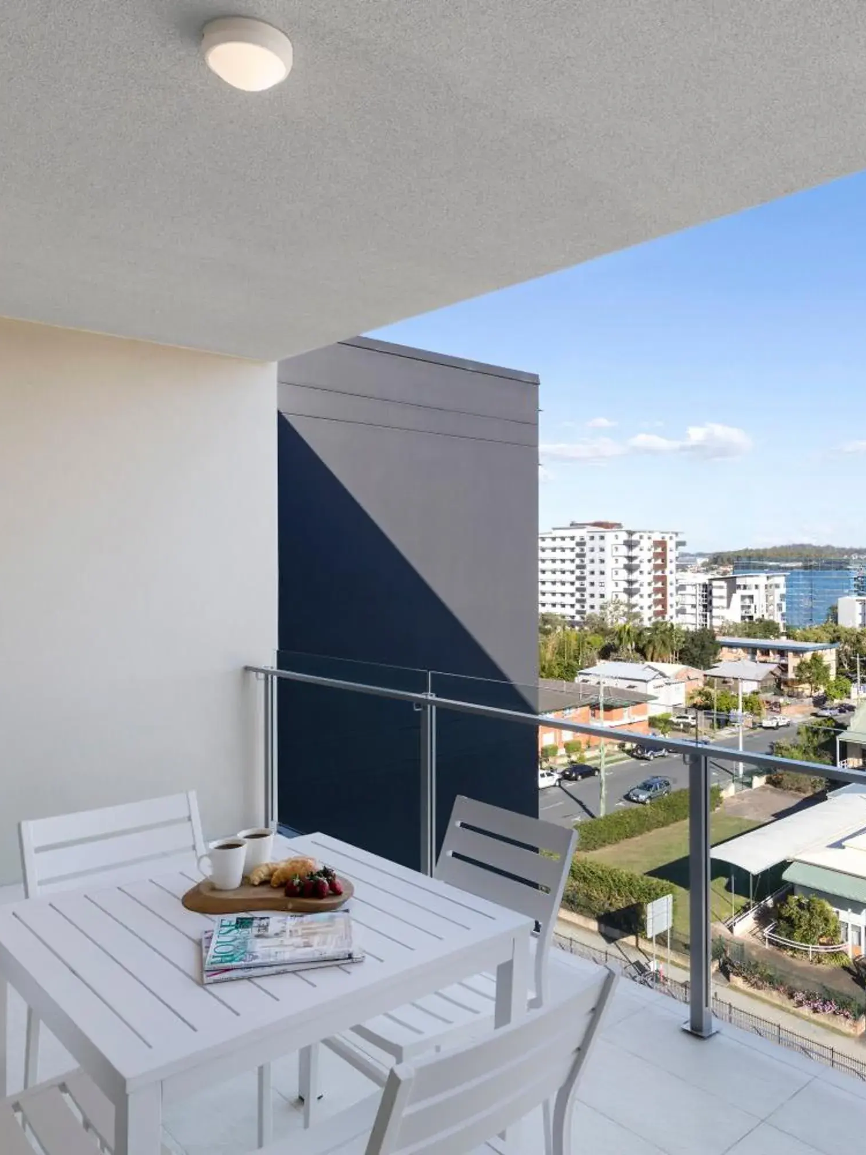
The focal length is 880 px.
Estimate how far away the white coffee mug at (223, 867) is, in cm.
188.1
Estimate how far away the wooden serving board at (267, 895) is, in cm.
182.9
